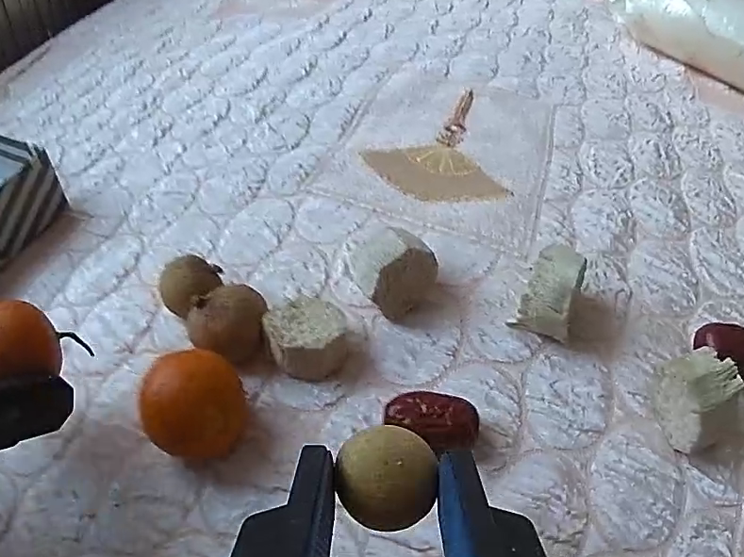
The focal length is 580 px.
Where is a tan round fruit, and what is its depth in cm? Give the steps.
Pixel: (388, 467)
Edge pixels: (386, 425), (386, 531)
Size in the image = 531 − 425 = 106 px
True size ≈ 2.3 cm
Distance = focal length × true size / size in the image = 580 × 2.3 / 106 = 12.6 cm
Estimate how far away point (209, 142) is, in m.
0.295
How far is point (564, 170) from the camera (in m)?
0.265
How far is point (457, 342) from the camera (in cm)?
20.4
